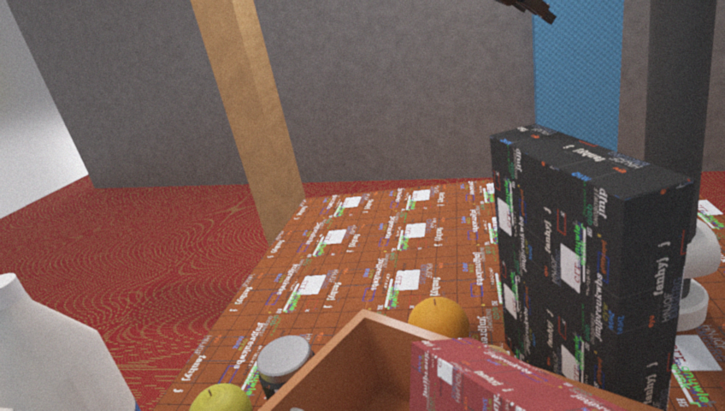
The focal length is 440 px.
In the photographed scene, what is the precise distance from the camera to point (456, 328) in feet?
1.839

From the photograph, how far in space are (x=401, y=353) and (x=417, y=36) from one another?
8.467ft

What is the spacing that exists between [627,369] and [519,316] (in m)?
0.166

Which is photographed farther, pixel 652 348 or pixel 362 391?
pixel 362 391

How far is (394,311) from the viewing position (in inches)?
27.85

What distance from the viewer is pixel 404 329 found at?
48.5cm

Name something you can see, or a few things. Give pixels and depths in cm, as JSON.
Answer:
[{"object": "box", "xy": [590, 260], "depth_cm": 35.9}]

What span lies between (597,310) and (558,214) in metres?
0.085

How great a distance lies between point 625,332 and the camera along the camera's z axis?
1.149 feet

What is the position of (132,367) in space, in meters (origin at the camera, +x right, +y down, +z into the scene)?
(-0.985, 0.693, 1.885)

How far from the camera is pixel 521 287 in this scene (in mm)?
501

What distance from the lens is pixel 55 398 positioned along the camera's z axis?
33.6 centimetres

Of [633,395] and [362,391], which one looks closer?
[633,395]

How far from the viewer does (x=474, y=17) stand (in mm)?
2585

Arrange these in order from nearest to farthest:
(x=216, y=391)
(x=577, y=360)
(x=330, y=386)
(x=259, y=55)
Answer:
(x=577, y=360) → (x=330, y=386) → (x=216, y=391) → (x=259, y=55)

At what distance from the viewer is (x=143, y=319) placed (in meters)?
2.208

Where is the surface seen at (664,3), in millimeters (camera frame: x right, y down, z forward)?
(308, -205, 449)

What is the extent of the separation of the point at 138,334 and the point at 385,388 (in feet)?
6.342
